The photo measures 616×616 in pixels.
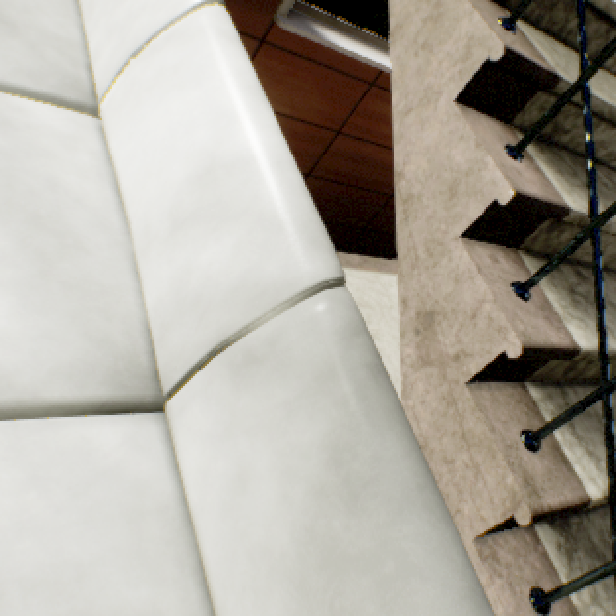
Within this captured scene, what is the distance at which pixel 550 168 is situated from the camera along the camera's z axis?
1.58m

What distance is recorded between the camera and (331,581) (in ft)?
3.54

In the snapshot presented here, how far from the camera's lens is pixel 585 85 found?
132 centimetres

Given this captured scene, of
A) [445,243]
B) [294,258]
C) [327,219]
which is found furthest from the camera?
[327,219]

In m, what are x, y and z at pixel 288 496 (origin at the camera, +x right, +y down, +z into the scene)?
(-0.03, 0.34, 1.17)

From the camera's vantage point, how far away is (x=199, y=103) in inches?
66.2

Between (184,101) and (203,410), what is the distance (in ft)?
2.81

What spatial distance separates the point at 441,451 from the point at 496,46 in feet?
3.10

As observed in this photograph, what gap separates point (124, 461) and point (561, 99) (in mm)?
1241

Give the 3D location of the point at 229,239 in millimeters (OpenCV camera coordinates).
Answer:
(-175, -161, 1465)

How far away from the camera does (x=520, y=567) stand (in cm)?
139

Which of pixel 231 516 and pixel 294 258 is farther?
pixel 294 258

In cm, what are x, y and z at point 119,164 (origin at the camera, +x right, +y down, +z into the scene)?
(-53, -42, 186)

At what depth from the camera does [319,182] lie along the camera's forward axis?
18.3ft

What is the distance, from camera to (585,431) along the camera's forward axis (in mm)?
1547

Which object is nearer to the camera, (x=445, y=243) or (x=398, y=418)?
(x=398, y=418)

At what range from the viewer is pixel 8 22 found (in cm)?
207

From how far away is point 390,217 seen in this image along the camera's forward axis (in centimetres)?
634

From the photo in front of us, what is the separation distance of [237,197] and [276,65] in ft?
10.8

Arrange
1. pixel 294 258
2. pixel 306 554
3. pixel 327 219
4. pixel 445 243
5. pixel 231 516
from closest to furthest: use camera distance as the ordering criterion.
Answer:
1. pixel 306 554
2. pixel 231 516
3. pixel 294 258
4. pixel 445 243
5. pixel 327 219

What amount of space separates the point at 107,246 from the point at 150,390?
420mm

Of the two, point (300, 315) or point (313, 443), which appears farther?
point (300, 315)

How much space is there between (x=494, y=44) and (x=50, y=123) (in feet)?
4.20
